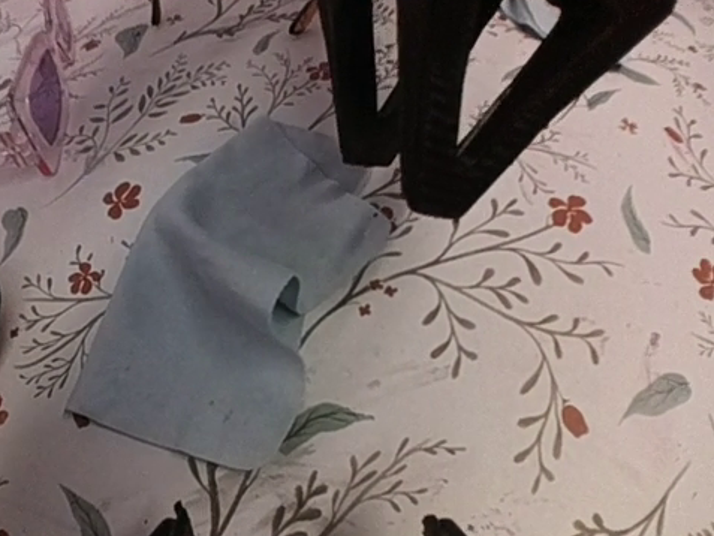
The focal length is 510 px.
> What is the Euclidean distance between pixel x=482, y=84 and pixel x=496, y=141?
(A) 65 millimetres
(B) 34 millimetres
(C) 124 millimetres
C
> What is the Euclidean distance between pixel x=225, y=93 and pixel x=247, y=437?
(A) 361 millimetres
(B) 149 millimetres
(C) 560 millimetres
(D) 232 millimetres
B
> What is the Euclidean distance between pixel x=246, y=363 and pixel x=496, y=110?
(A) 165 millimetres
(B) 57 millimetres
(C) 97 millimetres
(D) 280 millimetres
C
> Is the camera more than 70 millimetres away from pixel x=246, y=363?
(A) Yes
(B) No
A
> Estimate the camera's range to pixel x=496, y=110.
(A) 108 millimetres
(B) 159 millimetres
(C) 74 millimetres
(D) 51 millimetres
A
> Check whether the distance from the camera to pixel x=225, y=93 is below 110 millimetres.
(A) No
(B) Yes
A
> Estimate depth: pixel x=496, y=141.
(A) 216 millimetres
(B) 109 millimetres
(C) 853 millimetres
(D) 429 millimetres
B
